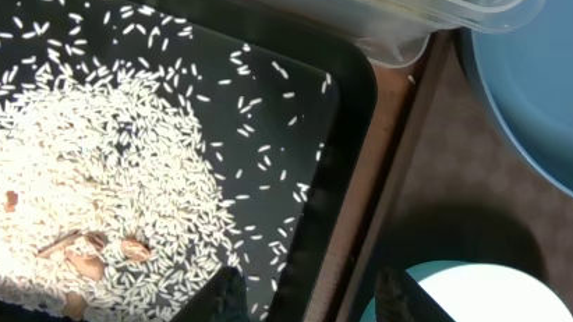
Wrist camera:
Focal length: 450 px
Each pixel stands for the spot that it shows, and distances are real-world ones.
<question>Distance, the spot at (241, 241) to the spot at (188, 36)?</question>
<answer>11.4 cm.</answer>
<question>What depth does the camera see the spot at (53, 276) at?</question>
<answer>24.2 cm.</answer>
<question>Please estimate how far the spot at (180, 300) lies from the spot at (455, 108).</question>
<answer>18.6 cm.</answer>
